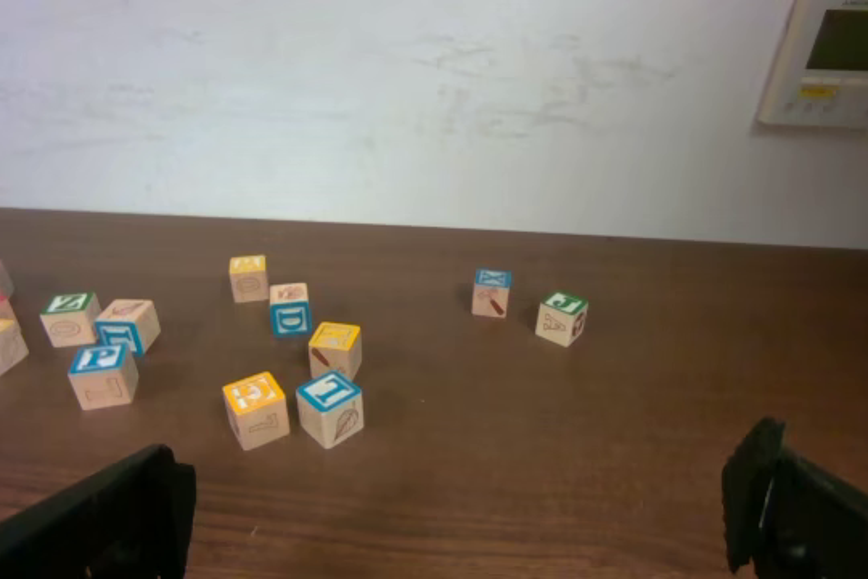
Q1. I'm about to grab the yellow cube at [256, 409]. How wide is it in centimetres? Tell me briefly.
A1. Something like 3.5 cm.

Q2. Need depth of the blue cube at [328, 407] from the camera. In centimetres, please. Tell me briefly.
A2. 31.6 cm, roughly.

